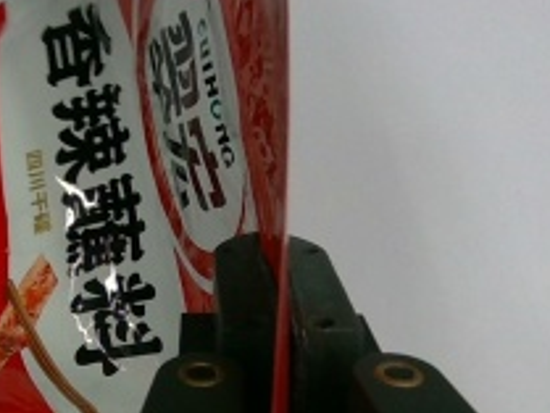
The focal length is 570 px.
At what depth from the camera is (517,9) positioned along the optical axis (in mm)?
355

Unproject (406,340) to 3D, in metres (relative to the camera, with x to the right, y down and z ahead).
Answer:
(0.059, 0.062, 0.265)

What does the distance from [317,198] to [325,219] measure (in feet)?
0.035

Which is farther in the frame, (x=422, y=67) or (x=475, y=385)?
(x=422, y=67)

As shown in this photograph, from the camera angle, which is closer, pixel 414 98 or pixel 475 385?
pixel 475 385

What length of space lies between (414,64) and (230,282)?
25.8 centimetres

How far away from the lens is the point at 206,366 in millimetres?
71

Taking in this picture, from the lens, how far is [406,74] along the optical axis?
0.313 m

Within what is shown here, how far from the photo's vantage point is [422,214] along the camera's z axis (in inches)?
11.37

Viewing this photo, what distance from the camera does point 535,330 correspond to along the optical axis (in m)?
0.291

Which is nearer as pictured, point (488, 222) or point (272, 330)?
point (272, 330)

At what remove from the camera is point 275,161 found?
0.088m

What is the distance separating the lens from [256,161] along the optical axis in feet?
0.304

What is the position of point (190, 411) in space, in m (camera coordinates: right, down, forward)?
(-0.009, 0.023, 0.062)

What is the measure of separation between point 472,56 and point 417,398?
30.0 cm

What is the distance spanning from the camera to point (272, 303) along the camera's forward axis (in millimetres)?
83

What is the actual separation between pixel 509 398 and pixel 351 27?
0.199m

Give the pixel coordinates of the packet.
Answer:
(93, 177)
